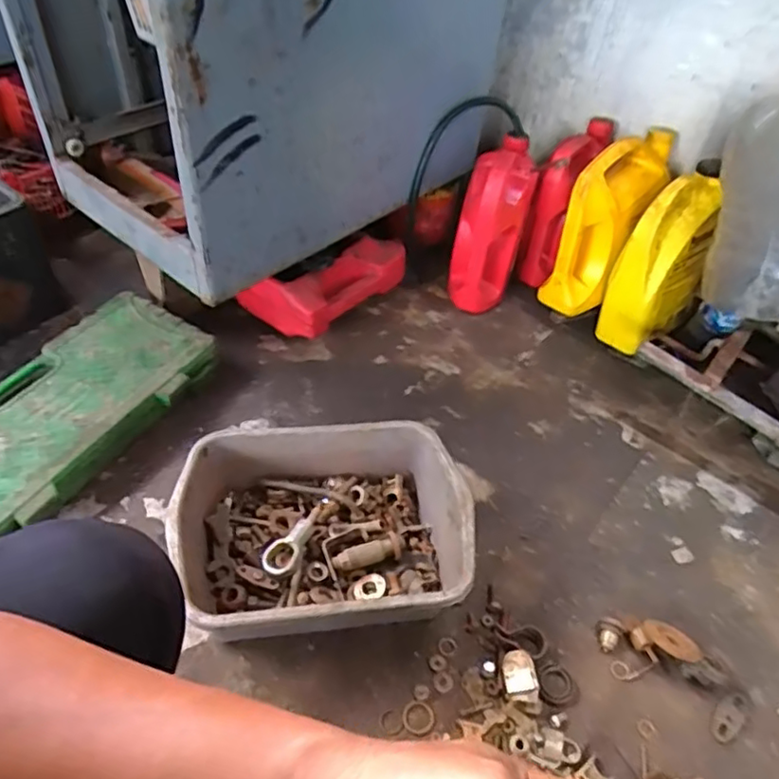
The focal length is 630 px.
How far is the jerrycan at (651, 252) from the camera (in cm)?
107.0
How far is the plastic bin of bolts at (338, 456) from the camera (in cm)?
80.0
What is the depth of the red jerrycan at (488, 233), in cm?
113.8
